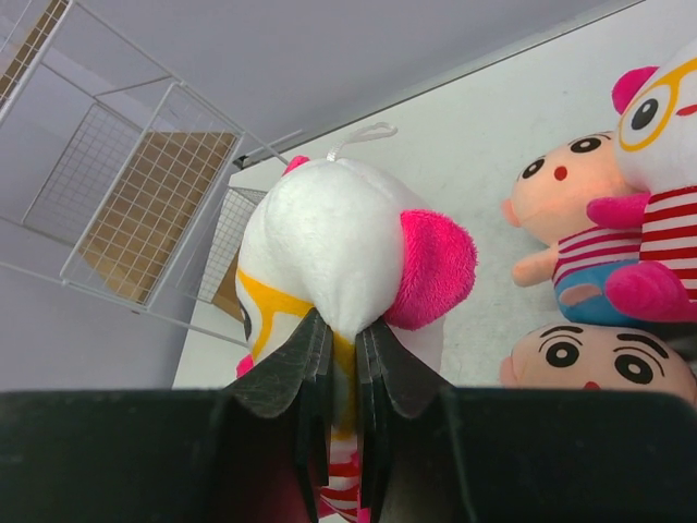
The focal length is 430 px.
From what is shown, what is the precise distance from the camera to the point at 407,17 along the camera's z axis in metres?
0.58

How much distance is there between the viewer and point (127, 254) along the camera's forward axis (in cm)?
36.9

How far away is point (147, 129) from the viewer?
35.8 cm

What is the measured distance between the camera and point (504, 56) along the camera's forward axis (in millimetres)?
577

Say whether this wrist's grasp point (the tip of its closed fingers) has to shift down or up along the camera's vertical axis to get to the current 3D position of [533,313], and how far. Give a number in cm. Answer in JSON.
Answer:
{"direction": "down", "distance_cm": 3.3}

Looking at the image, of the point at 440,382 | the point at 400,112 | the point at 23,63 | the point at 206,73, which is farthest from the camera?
the point at 206,73

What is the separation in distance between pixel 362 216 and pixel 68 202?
2.285ft

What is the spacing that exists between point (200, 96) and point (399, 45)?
36.4cm

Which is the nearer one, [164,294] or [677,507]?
[677,507]

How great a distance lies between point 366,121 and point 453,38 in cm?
17.9

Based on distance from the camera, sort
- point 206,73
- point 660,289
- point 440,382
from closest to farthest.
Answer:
point 440,382 → point 660,289 → point 206,73

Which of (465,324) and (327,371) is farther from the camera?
(465,324)

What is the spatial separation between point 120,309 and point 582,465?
0.81 metres

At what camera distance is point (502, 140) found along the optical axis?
517 mm

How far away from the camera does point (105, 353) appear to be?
704 millimetres

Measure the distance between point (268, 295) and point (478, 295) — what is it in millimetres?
349

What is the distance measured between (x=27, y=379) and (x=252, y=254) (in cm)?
65.5

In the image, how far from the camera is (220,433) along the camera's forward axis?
0.03 meters

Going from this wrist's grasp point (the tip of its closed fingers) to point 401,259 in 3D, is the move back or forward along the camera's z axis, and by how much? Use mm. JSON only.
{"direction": "back", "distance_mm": 19}

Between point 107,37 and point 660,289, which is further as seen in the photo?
point 107,37

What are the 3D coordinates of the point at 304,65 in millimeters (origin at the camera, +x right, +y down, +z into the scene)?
(-67, -311, 685)

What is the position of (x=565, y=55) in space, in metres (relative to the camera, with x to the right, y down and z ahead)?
(0.263, -0.246, 0.509)

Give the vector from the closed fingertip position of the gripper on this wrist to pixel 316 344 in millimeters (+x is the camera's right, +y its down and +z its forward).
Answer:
(-4, 2, -44)

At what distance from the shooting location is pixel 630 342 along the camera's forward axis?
0.29 metres

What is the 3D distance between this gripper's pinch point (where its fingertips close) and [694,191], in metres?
0.24

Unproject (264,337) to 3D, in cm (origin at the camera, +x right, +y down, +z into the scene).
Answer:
(-3.0, 2.8, 15.8)

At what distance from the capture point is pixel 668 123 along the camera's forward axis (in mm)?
266
